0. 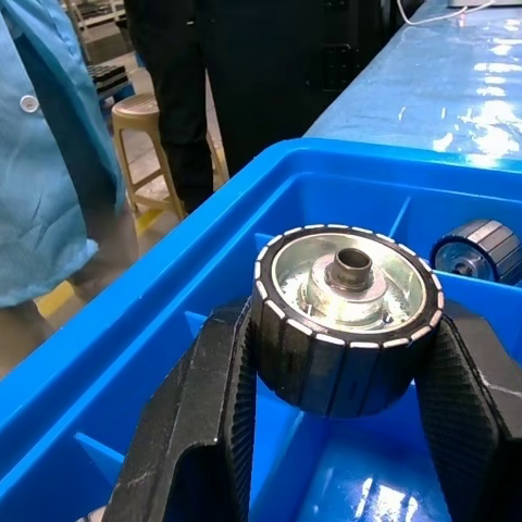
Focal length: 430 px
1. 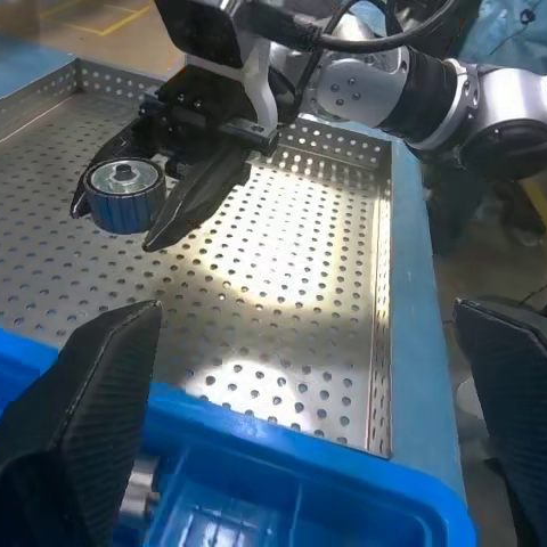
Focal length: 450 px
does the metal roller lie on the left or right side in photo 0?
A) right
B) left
A
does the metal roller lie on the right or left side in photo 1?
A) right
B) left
B
